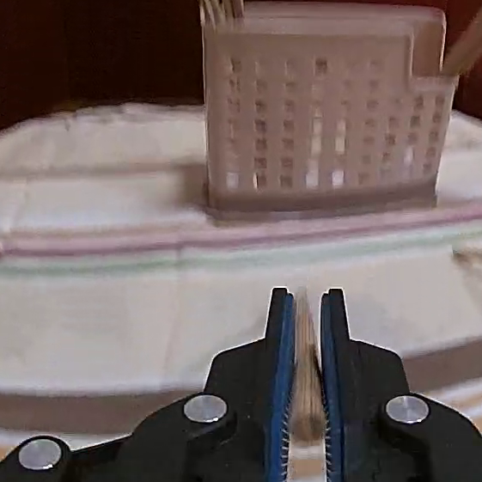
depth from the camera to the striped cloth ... 0.311 m
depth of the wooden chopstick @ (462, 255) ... 0.364 m
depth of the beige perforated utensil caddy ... 0.355 m
